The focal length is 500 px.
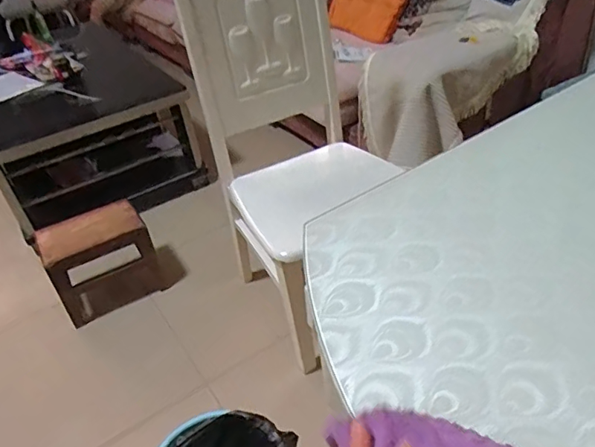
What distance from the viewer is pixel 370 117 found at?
1788mm

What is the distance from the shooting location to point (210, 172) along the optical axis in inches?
83.60

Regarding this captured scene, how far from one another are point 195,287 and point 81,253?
376 millimetres

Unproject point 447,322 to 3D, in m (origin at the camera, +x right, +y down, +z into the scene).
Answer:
(0.142, 0.093, 0.471)

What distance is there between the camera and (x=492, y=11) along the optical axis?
1.819 m

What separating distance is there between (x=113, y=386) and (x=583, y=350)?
1311mm

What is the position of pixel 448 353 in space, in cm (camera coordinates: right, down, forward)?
(13.5, 11.6, 44.4)

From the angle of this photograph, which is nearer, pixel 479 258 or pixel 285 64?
pixel 479 258

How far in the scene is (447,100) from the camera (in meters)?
1.584

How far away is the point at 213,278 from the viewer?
5.500 ft

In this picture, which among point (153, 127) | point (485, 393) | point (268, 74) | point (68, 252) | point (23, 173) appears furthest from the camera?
point (153, 127)

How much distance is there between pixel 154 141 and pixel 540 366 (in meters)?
1.874

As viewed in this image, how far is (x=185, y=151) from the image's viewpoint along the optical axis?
2.112 meters

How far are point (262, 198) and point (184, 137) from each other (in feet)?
2.699

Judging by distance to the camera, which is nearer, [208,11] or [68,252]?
[208,11]

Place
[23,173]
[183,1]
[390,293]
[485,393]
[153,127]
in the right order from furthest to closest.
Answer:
[153,127]
[23,173]
[183,1]
[390,293]
[485,393]

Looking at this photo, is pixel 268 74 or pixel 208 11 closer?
pixel 208 11

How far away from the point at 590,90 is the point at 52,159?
67.60 inches

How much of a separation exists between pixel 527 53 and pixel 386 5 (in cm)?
69.0

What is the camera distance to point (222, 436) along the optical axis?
3.249ft

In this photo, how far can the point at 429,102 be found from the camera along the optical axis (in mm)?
1586

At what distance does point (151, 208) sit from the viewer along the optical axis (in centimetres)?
206.2

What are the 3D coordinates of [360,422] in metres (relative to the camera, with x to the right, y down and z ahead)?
(0.048, 0.152, 0.383)
